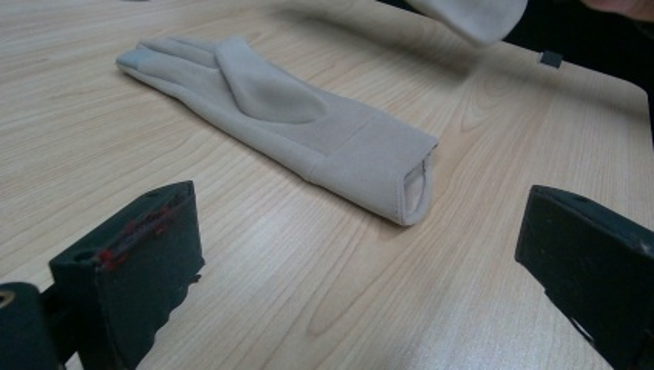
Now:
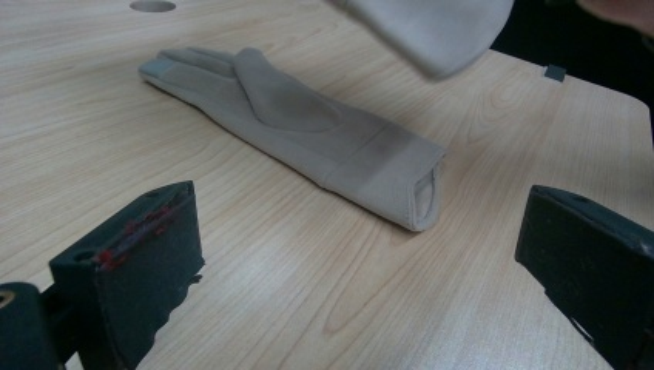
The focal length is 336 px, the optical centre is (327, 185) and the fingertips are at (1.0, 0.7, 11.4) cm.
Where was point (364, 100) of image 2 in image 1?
[352, 90]
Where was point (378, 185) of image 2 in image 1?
[366, 178]
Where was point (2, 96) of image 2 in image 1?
out of view
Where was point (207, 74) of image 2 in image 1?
[188, 65]
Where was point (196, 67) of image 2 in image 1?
[177, 57]
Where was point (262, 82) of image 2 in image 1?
[247, 72]
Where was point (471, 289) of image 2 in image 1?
[463, 285]
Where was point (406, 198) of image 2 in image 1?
[395, 190]
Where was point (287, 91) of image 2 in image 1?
[273, 81]
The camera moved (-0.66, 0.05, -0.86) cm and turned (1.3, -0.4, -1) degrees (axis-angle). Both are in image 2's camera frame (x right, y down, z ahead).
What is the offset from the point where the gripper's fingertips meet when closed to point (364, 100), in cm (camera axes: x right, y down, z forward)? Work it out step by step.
In image 1: (352, 90)
Lens distortion: small
Corrected for the turn = (352, 90) rotated by (-1.3, 0.4, 1) degrees = (356, 99)
Parallax in x = 356 - 364 = -8 px, too small to triangulate
Depth ≈ 28.1 cm
Right of the camera = (x - centre x) * depth / focal length = (364 - 327) * 28.1 / 336 = 3.1 cm
Down from the camera = (y - centre y) * depth / focal length = (100 - 185) * 28.1 / 336 = -7.1 cm
From the fingertips = (right, down, depth) - fingertips = (3.1, -7.1, 28.1) - (1.0, 0.7, 11.4) = (2.1, -7.8, 16.7) cm
Between the fingers? no
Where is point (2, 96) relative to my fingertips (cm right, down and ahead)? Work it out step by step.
In image 1: out of view, so can't triangulate
Depth ≈ 22.4 cm
Right of the camera = (x - centre x) * depth / focal length = (2 - 327) * 22.4 / 336 = -21.7 cm
Down from the camera = (y - centre y) * depth / focal length = (96 - 185) * 22.4 / 336 = -5.9 cm
From the fingertips = (right, down, depth) - fingertips = (-21.7, -5.9, 22.4) - (1.0, 0.7, 11.4) = (-22.7, -6.6, 11.0) cm
Between the fingers? no
